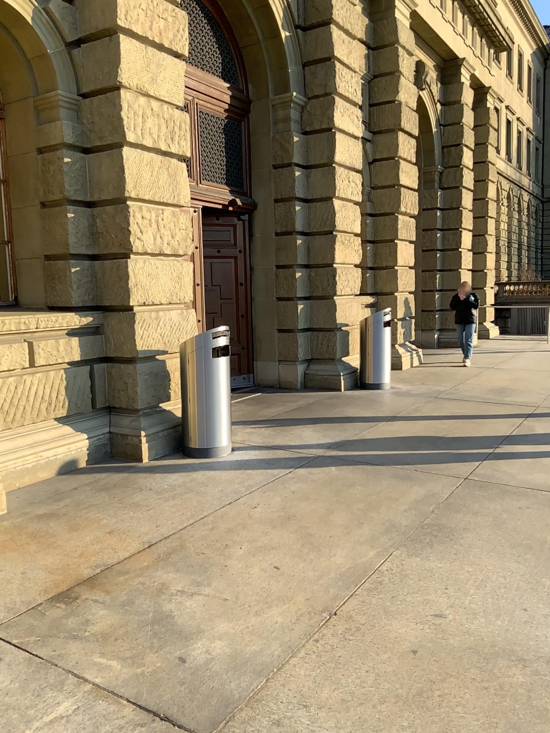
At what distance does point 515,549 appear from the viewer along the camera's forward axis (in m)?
3.72

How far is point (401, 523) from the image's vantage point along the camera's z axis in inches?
165

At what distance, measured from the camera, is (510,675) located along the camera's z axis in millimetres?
2574

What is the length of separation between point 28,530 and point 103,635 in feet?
5.04

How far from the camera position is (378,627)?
294cm

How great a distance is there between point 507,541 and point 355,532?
37.7 inches

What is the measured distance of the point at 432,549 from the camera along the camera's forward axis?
148 inches

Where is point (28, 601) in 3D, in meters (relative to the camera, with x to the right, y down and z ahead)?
(-1.29, 1.28, 3.20)

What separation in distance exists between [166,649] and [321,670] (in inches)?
28.1

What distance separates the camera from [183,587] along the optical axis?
3367 millimetres

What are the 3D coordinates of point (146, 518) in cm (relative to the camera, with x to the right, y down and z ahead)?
(-93, 116, 441)

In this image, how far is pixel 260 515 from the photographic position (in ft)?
14.5

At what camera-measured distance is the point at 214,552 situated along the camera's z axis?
3809 mm

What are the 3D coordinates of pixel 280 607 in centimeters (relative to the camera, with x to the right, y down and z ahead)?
(4, 128, 314)

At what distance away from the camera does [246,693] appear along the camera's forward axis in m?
2.50
